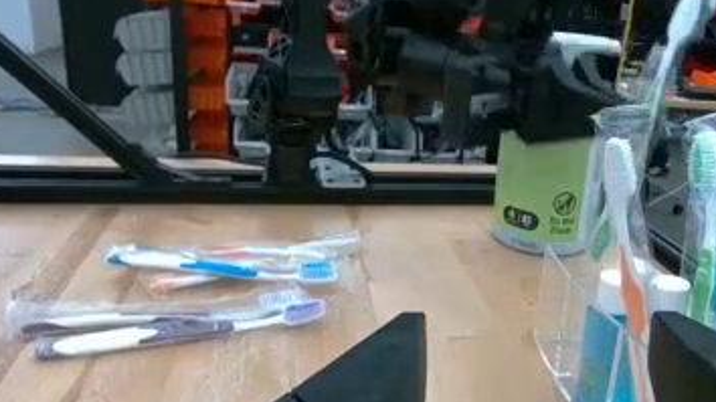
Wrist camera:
<question>Quick one: depth of the spot at pixel x=57, y=326?</question>
<answer>around 1.6 feet</answer>
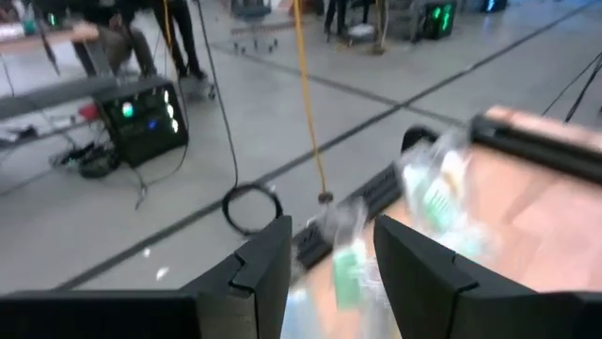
<question>Quick one: depth of the spot at pixel x=196, y=255?</question>
<answer>around 4.7 feet</answer>
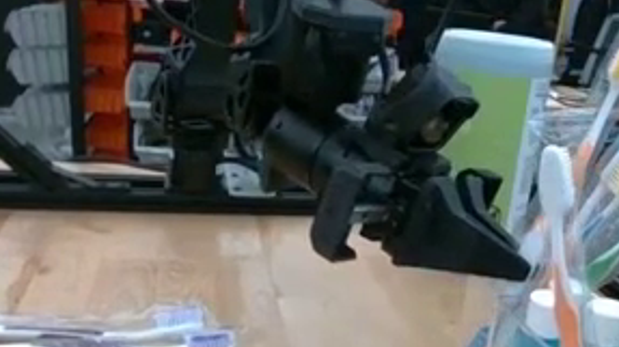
<question>Quick one: depth of the spot at pixel x=365, y=18?</question>
<answer>around 1.5 feet</answer>
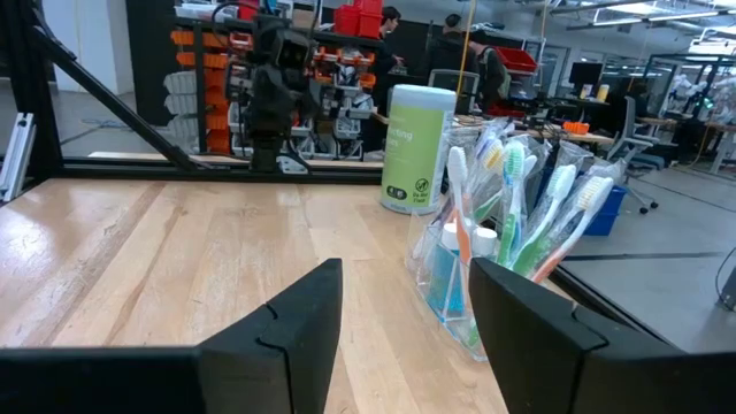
<question>Quick one: depth of the spot at pixel x=541, y=334?</question>
<answer>around 0.2 feet</answer>
